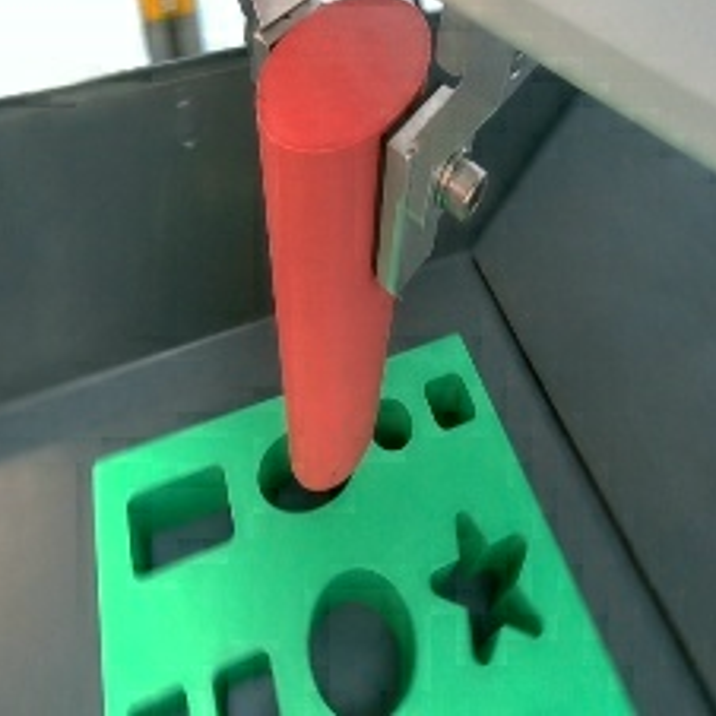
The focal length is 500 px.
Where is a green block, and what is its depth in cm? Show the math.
Location: (441, 508)
Endpoints: (96, 525), (546, 525)
Span in pixels = 546 − 96 = 450 px
Physical span ≈ 23.9 cm
Depth = focal length × physical span / span in pixels = 500 × 23.9 / 450 = 26.6 cm
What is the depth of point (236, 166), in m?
0.32
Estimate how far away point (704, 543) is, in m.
0.28
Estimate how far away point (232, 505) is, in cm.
26.5
